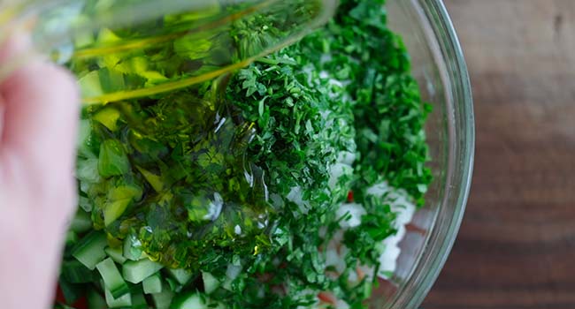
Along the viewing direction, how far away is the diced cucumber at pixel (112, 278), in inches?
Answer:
16.9 inches
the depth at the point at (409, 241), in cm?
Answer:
48.8 centimeters
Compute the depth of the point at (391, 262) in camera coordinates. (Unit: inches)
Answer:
18.9 inches
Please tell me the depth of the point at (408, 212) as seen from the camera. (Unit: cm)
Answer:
48.2 centimeters
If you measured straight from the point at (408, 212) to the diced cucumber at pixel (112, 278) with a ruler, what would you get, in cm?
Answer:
13.8 centimeters
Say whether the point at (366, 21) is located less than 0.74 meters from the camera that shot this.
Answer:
yes
